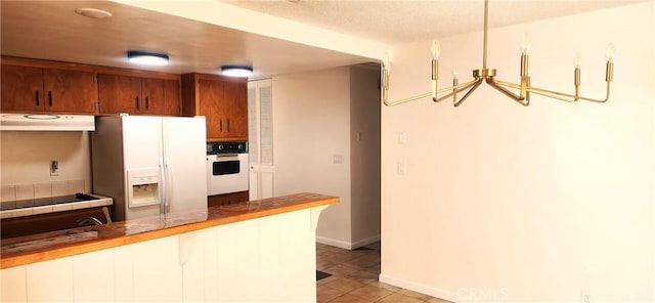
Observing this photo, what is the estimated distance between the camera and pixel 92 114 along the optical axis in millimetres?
3957

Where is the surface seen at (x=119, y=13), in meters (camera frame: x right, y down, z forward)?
(-1.11, -0.73, 2.27)

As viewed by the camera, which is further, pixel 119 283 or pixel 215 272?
pixel 215 272

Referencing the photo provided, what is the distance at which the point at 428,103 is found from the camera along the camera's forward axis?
11.6 feet

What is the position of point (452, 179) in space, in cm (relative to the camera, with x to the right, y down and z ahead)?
(101, 23, 343)

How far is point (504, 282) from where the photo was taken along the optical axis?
10.6ft

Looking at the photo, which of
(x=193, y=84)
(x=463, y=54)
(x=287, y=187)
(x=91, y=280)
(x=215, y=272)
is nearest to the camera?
(x=91, y=280)

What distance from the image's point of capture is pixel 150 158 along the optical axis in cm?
391

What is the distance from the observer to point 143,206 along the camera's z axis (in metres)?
3.87

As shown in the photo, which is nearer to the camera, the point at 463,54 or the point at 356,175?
the point at 463,54

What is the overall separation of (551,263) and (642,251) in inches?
21.3

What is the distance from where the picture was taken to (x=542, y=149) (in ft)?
9.78

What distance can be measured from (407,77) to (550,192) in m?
1.44

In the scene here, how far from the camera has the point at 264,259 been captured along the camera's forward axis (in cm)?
255

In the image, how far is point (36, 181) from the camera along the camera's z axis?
153 inches

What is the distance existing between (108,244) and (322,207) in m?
1.40

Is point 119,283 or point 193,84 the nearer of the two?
point 119,283

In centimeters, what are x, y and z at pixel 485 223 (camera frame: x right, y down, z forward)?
(122, 56, 328)

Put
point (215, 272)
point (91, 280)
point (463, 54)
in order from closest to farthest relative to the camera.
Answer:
point (91, 280)
point (215, 272)
point (463, 54)

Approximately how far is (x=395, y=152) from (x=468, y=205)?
0.78m

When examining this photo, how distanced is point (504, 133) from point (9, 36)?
343 cm

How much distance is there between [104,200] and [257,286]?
81.2 inches

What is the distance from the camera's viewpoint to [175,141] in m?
4.09
